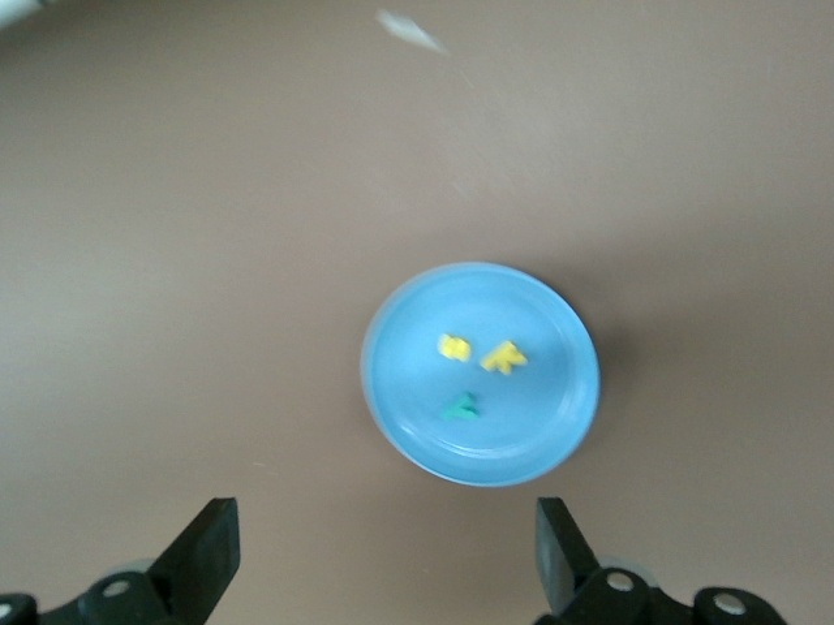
Operator: For my lab report, what is the width of the blue plate @ <478, 426>?
a. 13.8 centimetres b. 20.0 centimetres
Robot: b
Operator: dist the blue plate @ <478, 426> to the small pale scrap @ <504, 357>?
a. 3.7 centimetres b. 1.0 centimetres c. 7.0 centimetres d. 1.9 centimetres
Robot: c
Operator: From where this photo was taken, how far away is the blue plate @ <478, 426>?
a. 45.2 centimetres b. 126.3 centimetres c. 89.7 centimetres d. 63.7 centimetres
Robot: a
Operator: How far does the camera sit from the small pale scrap @ <504, 357>?
a. 43.0 centimetres b. 28.4 centimetres c. 18.8 centimetres
Robot: a
